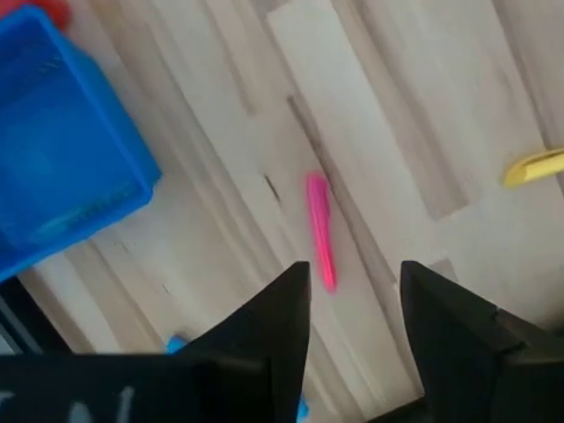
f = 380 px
Q: Hooking the yellow marker at pixel x=557, y=160 and towing it leftward across the picture would take it which way, toward the centre or away from the centre?
A: toward the centre
Q: Suppose the left side of the image were blacked out. Would the yellow marker at pixel x=557, y=160 be hidden?
A: no
Q: Which side of the blue bin at pixel x=53, y=172 do I nudge, right or left, so it ends up closer to the middle of the image?
A: left
Q: Sliding the camera sideways to get the blue bin at pixel x=53, y=172 out of the shot quickest, which way should it move, right or left?
A: right
